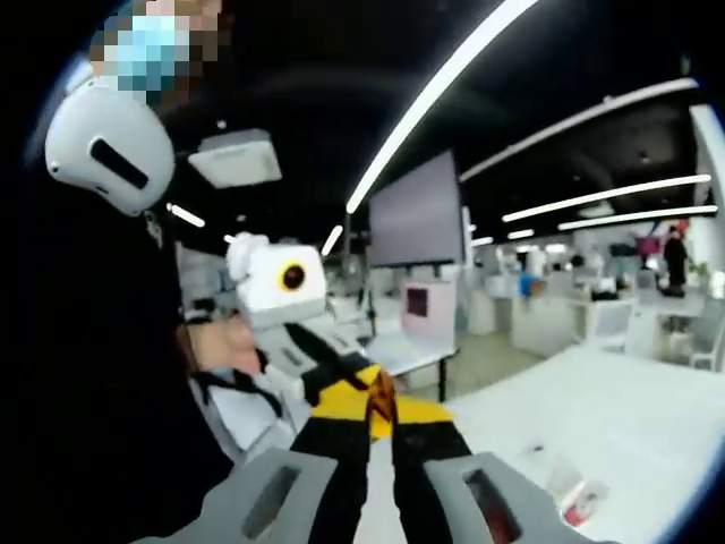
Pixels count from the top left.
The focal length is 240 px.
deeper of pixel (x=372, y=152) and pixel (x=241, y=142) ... pixel (x=372, y=152)
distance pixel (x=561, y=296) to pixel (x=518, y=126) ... 7 feet
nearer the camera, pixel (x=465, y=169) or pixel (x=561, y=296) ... pixel (x=561, y=296)
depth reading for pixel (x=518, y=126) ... 7 feet
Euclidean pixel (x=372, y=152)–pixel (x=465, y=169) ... 5 feet
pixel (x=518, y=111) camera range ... 6 feet
